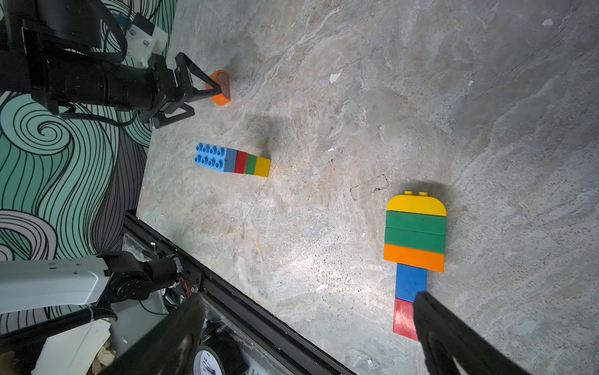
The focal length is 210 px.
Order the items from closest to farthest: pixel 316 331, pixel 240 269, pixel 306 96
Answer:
1. pixel 316 331
2. pixel 306 96
3. pixel 240 269

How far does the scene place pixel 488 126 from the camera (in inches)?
9.72

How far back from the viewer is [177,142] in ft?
1.818

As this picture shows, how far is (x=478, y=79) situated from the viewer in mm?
255

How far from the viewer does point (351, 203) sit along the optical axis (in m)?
0.319

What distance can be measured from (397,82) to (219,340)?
518 millimetres

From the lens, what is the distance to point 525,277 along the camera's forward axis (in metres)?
0.223

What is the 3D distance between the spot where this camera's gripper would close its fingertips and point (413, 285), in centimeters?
20.4

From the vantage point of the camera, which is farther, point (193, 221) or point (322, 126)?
point (193, 221)

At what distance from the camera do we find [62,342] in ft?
2.126

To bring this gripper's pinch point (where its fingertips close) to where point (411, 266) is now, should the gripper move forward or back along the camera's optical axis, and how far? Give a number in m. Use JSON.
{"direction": "forward", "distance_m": 0.153}

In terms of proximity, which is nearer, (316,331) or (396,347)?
(396,347)

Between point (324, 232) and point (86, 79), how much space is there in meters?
0.363

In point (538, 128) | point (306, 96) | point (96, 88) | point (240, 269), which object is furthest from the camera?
point (240, 269)

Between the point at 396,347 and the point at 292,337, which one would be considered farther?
the point at 292,337

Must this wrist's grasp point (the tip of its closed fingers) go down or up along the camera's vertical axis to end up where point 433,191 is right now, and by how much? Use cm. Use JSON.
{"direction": "up", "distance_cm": 4.3}

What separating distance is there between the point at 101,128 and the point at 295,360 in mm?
721

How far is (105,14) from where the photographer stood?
10.01 inches

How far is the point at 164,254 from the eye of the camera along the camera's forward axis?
1.731 ft

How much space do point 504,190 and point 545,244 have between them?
61mm

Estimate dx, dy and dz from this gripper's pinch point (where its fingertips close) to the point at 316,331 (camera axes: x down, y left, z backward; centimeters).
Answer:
(16.4, -1.7, -23.7)

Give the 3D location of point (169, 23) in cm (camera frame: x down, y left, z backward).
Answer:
(-44.5, 40.3, -62.3)

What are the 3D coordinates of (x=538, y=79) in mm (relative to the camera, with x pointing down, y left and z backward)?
(-107, -255, -229)

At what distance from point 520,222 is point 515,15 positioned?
22.1cm

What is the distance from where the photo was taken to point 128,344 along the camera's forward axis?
23.84 inches

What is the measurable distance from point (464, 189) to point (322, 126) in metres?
0.212

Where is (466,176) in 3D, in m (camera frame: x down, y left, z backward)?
(-0.009, -0.195, -0.254)
